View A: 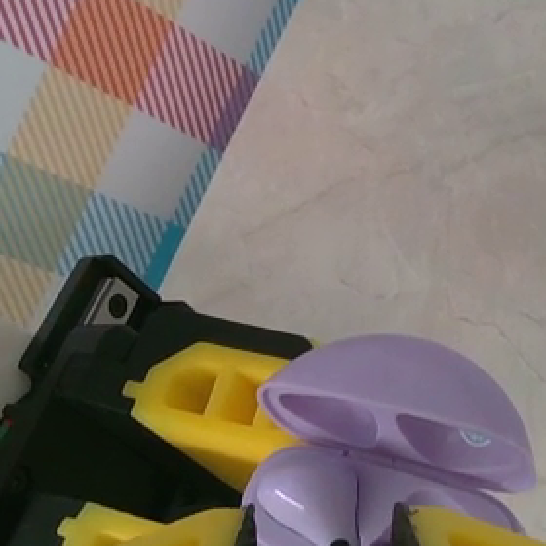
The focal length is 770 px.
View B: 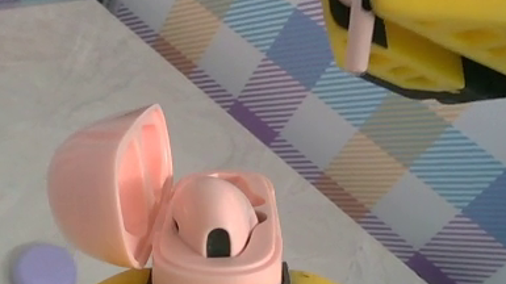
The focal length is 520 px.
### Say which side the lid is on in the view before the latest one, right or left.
right

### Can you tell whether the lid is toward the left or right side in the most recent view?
left

